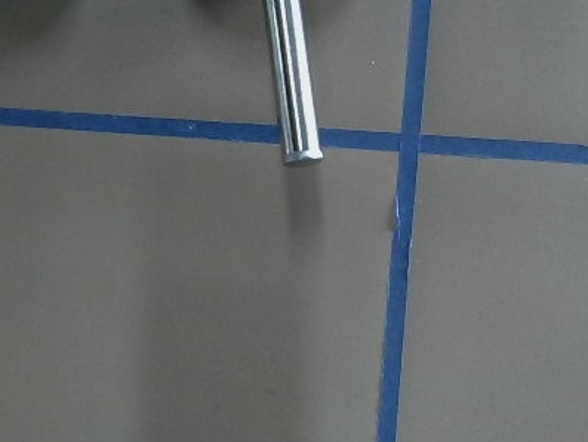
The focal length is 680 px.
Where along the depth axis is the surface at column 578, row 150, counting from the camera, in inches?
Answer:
13.8 inches.
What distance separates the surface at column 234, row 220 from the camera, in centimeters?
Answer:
37.2 centimeters.
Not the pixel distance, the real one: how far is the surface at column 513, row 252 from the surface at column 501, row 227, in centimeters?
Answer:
1.4 centimeters.
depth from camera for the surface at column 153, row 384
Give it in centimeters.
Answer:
37.9 centimeters.
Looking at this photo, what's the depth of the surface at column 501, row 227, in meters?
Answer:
0.356 meters.
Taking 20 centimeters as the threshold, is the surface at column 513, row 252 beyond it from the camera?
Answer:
Yes.
